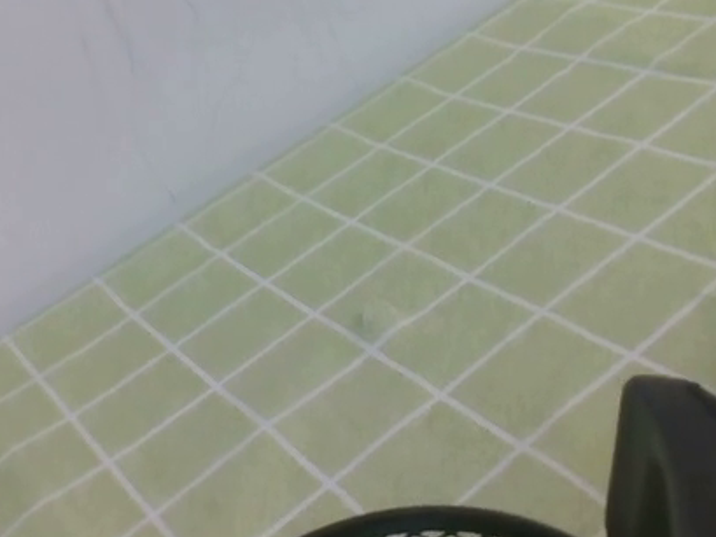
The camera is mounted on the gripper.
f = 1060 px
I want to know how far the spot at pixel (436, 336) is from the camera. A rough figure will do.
40 cm

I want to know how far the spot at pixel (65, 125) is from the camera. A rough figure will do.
50 cm

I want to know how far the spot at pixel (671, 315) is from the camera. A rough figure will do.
36 cm

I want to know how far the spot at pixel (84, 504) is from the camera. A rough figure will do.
38 cm

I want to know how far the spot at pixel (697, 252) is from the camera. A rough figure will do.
39 cm

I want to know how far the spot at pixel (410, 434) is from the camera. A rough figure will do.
36 cm

